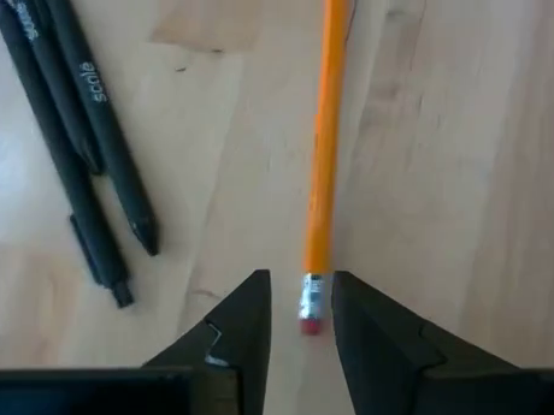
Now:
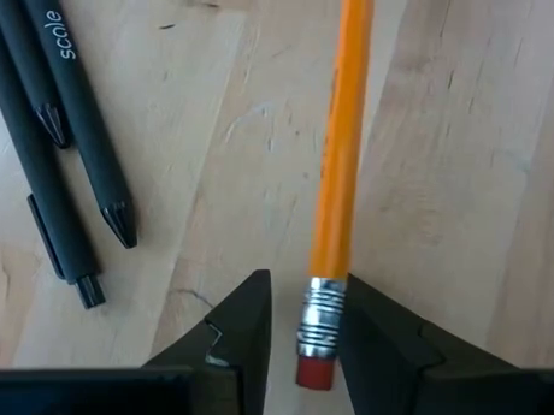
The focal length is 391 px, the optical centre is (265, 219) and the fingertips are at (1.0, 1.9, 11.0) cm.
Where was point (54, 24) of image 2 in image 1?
[88, 73]
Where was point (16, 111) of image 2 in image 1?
[58, 145]
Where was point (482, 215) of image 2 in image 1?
[451, 218]
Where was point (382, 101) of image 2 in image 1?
[361, 125]
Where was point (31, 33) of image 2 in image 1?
[70, 81]
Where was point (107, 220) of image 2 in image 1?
[135, 233]
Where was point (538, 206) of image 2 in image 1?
[500, 207]
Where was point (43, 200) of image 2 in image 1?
[81, 218]
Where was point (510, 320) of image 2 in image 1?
[479, 307]
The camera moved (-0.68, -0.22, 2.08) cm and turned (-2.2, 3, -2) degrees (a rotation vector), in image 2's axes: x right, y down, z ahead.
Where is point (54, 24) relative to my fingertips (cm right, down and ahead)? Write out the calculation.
Match in image 1: (88, 73)
Lens distortion: small
Without the rotation = (88, 73) rotated by (2.2, -3, 2) degrees = (65, 45)
Disparity in y = 45 − 24 = 21 px
Pixels from centre = 45 − 219 = -174 px
Depth = (focal length × move down − pixels from centre × move ahead) ÷ disparity = (391 × (-0.22) − (-174) × 2.08) ÷ 21 = (-86.02 − (-361.92)) ÷ 21 = 275.9 ÷ 21 = 13.1 cm
Right of the camera = (x − centre x) × depth ÷ focal length = (54 − 265) × 13.1 ÷ 391 = -7.1 cm
Down from the camera = (y − centre y) × depth ÷ focal length = (24 − 219) × 13.1 ÷ 391 = -6.5 cm
Offset = (right, down, depth) − fingertips = (-7.1, -6.5, 13.1) − (1.0, 1.9, 11.0) = (-8.1, -8.4, 2.1) cm
If I closed now, would that point be between the fingertips? no
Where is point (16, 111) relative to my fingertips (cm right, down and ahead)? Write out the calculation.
Match in image 1: (58, 145)
Lens distortion: small, but the point shifts too little to triangulate reliably
Depth by eye ≈ 12.5 cm
Right of the camera = (x − centre x) × depth ÷ focal length = (16 − 265) × 12.5 ÷ 391 = -8.0 cm
Down from the camera = (y − centre y) × depth ÷ focal length = (111 − 219) × 12.5 ÷ 391 = -3.5 cm
Offset = (right, down, depth) − fingertips = (-8.0, -3.5, 12.5) − (1.0, 1.9, 11.0) = (-9.0, -5.4, 1.5) cm
If I closed now, would that point be between the fingertips? no
